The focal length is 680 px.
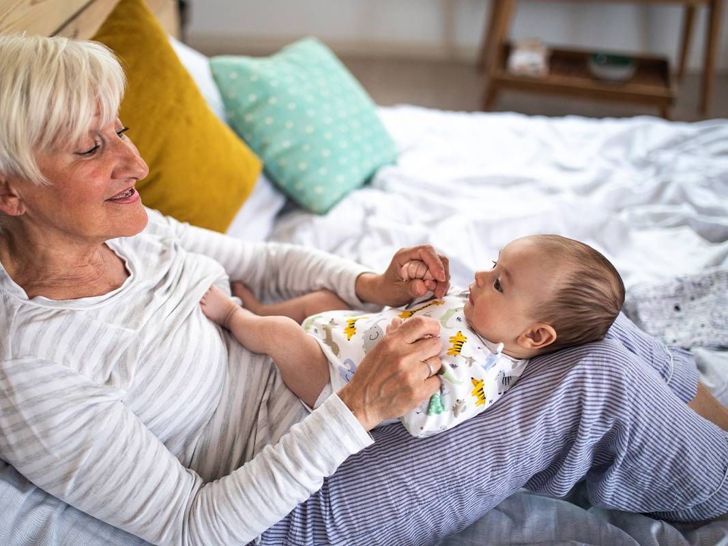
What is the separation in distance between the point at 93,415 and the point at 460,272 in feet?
2.93

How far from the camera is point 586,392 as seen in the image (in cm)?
106

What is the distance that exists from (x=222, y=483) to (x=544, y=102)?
3.19 metres

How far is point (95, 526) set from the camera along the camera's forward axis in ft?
3.36

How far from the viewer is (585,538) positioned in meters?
1.16

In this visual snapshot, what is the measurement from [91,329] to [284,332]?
0.36 meters

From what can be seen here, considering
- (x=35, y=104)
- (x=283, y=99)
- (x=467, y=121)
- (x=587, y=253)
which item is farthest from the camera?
(x=467, y=121)

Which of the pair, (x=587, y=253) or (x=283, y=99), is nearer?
(x=587, y=253)

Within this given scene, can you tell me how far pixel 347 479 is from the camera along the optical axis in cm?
110

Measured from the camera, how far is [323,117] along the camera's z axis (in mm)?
1965

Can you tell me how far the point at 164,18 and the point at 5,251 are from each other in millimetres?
1633

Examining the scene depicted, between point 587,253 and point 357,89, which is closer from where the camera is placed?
point 587,253

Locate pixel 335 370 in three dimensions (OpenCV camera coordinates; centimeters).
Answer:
(-5, 17, 121)

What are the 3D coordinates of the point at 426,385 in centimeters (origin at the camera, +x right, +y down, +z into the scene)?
(9, 17, 104)

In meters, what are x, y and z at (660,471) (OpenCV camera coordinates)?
(0.48, 0.32, 1.12)

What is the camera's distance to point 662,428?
109 centimetres

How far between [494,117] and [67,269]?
5.63 feet

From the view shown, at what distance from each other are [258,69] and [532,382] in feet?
4.18

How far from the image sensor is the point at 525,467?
1.10 meters

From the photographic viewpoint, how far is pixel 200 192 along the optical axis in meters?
1.61

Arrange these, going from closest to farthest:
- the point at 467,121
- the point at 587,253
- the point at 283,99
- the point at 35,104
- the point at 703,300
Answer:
the point at 35,104 → the point at 587,253 → the point at 703,300 → the point at 283,99 → the point at 467,121

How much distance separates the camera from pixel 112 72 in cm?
102

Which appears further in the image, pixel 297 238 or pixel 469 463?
pixel 297 238
